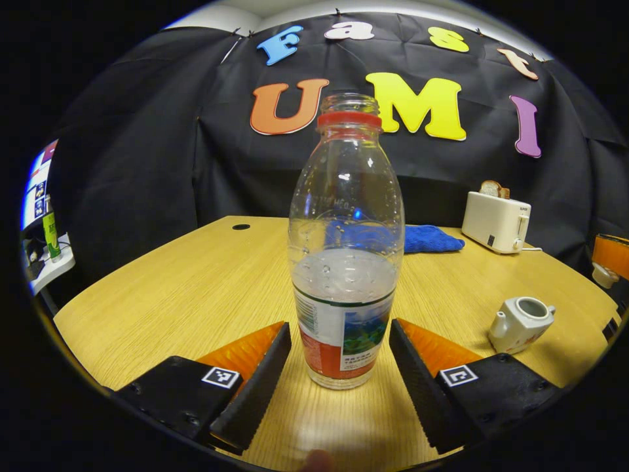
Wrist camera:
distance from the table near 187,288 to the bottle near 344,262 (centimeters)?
28.2 cm
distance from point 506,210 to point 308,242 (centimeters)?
49.6 cm
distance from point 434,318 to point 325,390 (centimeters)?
15.8 cm
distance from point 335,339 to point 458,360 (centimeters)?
6.9 cm
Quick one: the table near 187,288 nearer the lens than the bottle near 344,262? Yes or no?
no
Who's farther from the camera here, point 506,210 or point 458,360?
point 506,210
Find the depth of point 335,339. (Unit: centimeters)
9.9 cm
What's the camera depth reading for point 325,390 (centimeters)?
12.4 cm
